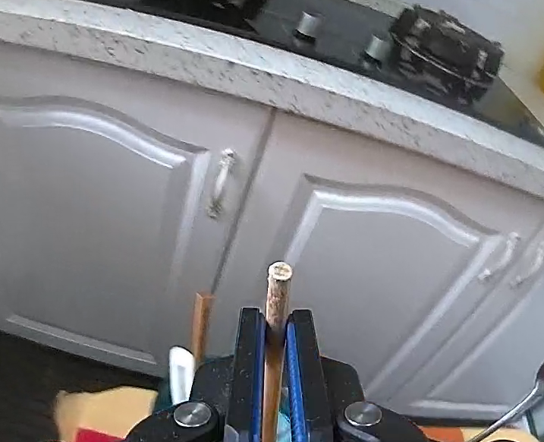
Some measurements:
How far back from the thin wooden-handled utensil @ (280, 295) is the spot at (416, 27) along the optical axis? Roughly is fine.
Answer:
0.64 meters
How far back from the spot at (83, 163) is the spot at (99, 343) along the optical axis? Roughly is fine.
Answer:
0.28 meters
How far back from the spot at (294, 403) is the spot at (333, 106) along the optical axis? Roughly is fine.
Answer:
0.42 meters
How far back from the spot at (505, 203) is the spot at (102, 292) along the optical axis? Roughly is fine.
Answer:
0.15 meters
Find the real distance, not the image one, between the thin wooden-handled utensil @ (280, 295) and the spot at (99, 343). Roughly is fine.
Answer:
0.87 meters
